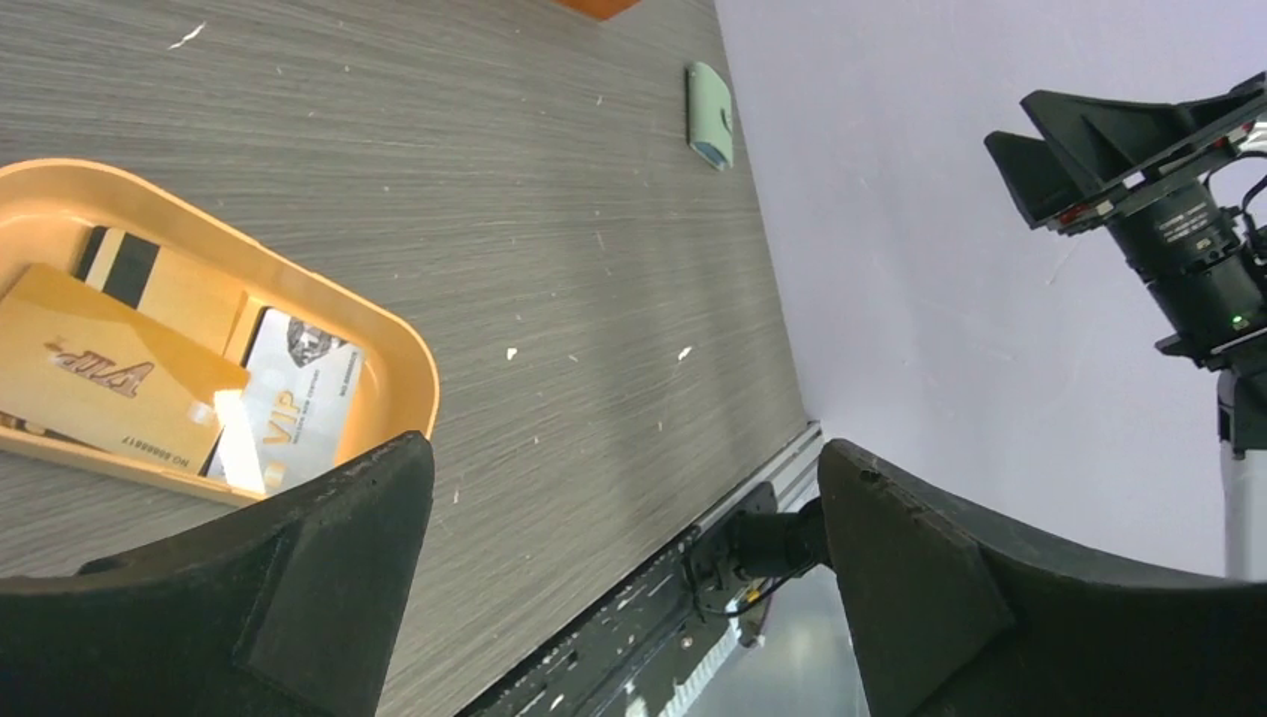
Could you tell me the width of the thin card seen at x=278, y=444, in cm?
4.8 cm

Tell me the actual length of the thin card seen at x=278, y=444. [cm]
8.2 cm

Along the viewing direction, how far away is the thin card seen at x=278, y=444, in cm?
29.9 cm

